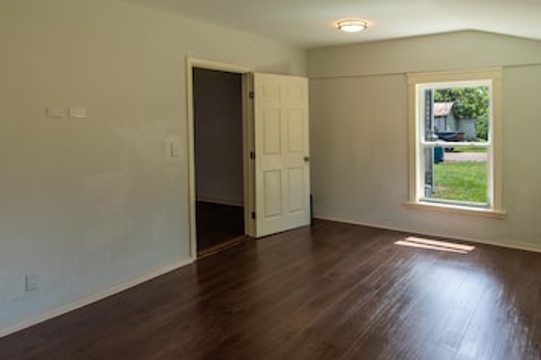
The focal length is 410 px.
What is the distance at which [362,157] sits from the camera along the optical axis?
544 centimetres

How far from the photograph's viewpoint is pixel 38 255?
327 centimetres

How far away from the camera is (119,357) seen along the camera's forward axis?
2.78 meters

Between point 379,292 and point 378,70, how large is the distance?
2866 millimetres

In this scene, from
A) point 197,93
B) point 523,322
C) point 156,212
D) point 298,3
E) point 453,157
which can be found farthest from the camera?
point 197,93

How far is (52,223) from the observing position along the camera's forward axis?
10.9 feet

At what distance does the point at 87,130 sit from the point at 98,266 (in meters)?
1.11

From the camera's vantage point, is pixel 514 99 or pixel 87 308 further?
pixel 514 99

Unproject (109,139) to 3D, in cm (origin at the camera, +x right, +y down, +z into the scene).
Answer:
(-133, -36, 358)

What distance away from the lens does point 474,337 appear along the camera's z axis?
2.73 m

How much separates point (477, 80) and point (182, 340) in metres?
3.93

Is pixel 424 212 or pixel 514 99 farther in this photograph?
pixel 424 212

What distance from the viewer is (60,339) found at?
3048 millimetres

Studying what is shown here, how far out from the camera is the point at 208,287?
374 cm

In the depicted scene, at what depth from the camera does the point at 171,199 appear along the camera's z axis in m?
4.14

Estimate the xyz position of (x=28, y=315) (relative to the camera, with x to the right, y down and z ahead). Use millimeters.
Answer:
(-1689, 925, 3253)

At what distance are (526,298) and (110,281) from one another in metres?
3.37

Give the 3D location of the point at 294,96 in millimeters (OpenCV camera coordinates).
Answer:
(330, -1107, 5285)

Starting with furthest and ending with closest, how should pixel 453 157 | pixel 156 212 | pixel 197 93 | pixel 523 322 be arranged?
pixel 197 93
pixel 453 157
pixel 156 212
pixel 523 322

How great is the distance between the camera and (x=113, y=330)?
312cm

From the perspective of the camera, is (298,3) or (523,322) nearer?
(523,322)

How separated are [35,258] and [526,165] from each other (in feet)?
15.0

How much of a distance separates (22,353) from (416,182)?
410cm
